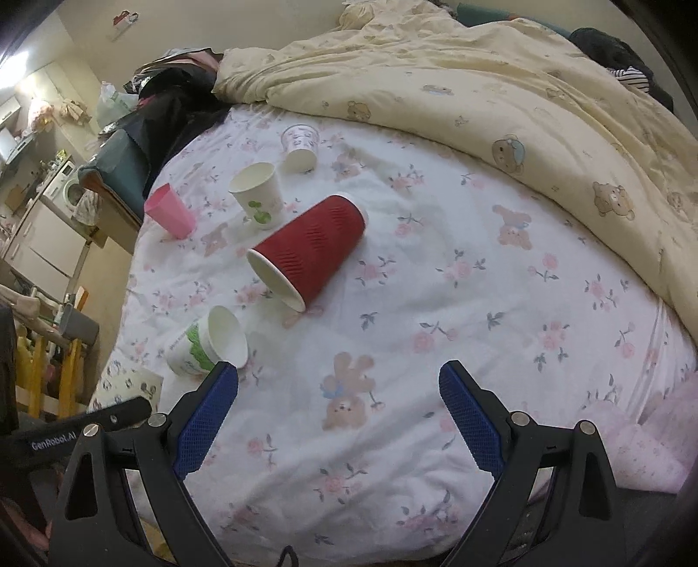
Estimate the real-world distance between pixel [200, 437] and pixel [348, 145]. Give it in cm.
about 46 centimeters
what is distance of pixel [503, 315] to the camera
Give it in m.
about 0.23 meters
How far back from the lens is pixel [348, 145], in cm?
about 42 centimeters
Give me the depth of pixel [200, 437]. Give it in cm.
about 7 centimeters
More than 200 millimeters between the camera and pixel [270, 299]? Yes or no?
yes
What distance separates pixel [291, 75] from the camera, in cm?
about 52 centimeters
